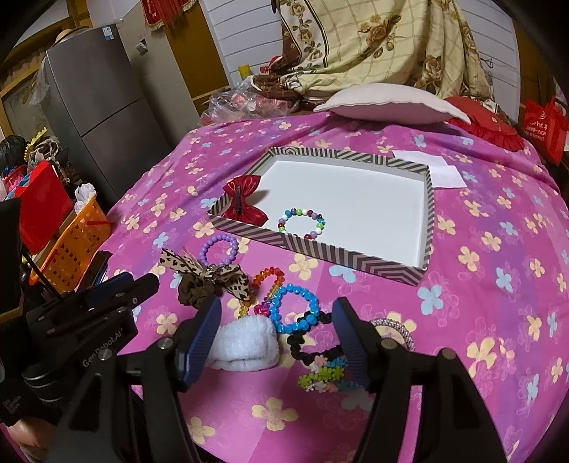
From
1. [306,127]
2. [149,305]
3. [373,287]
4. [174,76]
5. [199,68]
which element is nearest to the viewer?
[373,287]

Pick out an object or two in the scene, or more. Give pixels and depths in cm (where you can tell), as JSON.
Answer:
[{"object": "brown scrunchie", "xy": [210, 280], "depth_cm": 26.4}, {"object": "multicoloured bead bracelet", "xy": [302, 221]}, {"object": "white scrunchie", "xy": [245, 343], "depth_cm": 18.8}, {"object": "sparkly bangle", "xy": [396, 326]}, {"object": "orange basket", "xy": [76, 242]}, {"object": "black hair tie", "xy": [313, 347]}]

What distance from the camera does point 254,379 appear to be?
0.197 m

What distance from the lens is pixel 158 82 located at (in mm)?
1165

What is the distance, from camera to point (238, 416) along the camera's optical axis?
0.171 metres

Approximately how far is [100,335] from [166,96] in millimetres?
1844

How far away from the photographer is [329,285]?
251 mm

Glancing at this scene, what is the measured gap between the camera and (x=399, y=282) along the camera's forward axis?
225 millimetres

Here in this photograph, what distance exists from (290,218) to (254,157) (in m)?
0.245

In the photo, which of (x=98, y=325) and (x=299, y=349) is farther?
(x=299, y=349)

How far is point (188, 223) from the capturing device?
0.407 m

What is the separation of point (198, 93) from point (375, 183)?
4.608 ft

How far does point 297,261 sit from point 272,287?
1.89 inches

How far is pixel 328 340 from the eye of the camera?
0.208 metres

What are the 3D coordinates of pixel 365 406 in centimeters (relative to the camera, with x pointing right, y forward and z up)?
(8.6, 15.1, -15.4)

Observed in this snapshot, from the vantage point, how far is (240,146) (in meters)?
0.607

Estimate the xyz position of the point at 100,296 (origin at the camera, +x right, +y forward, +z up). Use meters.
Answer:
(-0.155, 0.144, -0.047)

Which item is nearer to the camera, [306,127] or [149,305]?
[149,305]
